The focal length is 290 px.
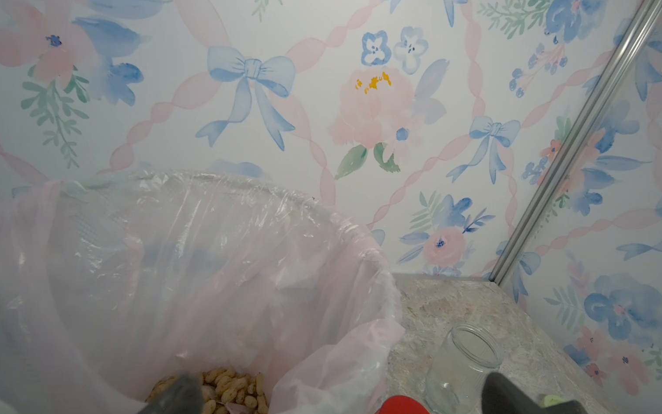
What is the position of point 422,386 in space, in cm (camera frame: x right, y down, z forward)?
(15.8, 28.9, 48.9)

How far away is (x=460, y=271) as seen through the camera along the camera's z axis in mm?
866

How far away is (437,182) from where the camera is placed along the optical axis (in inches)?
28.09

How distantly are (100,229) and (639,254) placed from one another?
925 mm

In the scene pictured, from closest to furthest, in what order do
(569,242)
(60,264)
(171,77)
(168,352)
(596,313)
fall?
(60,264), (168,352), (171,77), (596,313), (569,242)

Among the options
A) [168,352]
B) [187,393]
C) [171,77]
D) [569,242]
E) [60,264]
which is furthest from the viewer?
[569,242]

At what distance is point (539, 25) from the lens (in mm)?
609

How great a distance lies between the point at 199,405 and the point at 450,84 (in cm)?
67.2

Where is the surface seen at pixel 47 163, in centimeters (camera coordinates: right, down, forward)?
(-46.5, -6.6, 50.7)

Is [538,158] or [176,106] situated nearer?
[176,106]

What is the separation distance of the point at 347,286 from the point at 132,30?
1.598 feet

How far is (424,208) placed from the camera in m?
0.737

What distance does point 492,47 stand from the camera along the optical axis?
60.4 cm

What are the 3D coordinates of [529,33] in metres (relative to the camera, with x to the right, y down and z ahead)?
(0.419, -0.340, 0.611)

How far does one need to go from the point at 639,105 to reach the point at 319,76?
2.352ft

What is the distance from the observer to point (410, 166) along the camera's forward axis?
2.218 ft

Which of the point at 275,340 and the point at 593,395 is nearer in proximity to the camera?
the point at 275,340

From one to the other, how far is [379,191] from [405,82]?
224mm

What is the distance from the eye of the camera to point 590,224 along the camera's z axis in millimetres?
690

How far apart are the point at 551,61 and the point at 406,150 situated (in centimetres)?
37.8

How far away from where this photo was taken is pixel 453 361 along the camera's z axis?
41.9 centimetres

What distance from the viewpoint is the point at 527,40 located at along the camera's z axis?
2.020 ft

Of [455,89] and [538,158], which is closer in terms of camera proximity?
[455,89]
